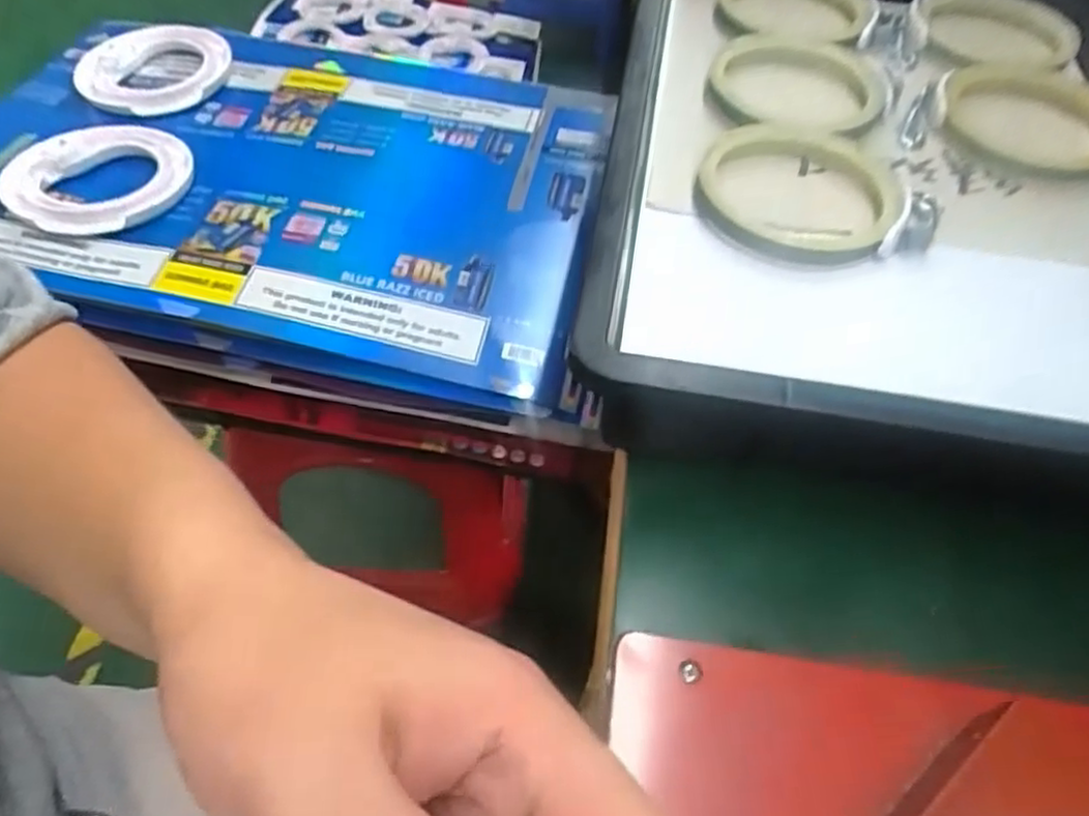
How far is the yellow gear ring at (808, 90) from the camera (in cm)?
53.3
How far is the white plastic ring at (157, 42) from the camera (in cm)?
69.1
